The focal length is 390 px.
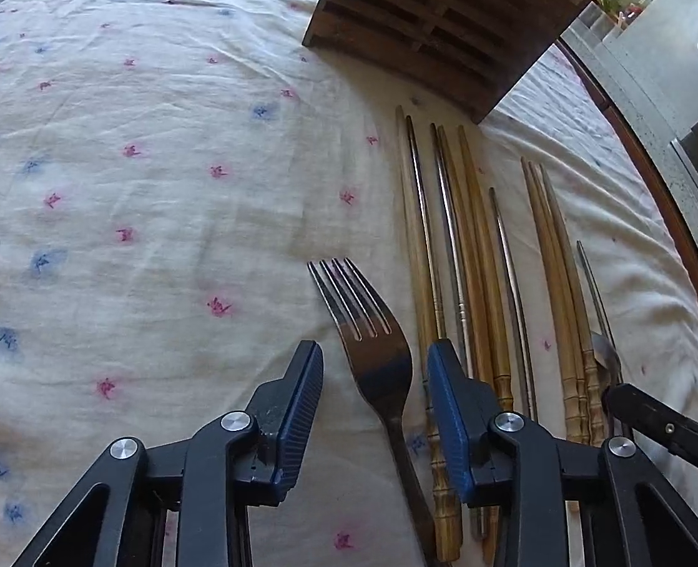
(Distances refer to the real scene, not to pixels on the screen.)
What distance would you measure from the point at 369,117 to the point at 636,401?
209 millimetres

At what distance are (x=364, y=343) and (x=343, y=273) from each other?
0.031m

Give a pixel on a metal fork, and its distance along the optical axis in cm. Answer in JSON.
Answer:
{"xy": [376, 355], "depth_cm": 12.8}

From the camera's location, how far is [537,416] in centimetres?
15.7

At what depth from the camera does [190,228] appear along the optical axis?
0.130 meters

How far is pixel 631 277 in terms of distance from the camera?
256 millimetres

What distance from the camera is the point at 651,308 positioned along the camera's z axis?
251 millimetres

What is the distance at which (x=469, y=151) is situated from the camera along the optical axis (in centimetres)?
22.2

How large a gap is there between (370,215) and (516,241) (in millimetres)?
94

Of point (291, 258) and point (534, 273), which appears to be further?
point (534, 273)

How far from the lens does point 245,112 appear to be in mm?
164

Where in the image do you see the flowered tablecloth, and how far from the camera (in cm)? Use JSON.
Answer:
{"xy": [111, 155], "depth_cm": 12.7}

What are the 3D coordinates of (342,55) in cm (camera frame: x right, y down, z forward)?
(-0.6, -14.7, 21.9)

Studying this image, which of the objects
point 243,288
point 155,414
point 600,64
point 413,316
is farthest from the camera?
point 600,64

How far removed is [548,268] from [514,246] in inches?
1.09

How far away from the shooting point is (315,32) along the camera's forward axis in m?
0.206

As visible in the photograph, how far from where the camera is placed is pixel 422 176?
0.194 m

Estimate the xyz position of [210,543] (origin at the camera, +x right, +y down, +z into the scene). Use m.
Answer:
(-0.023, 0.043, 0.049)

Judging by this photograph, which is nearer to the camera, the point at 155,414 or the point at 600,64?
the point at 155,414
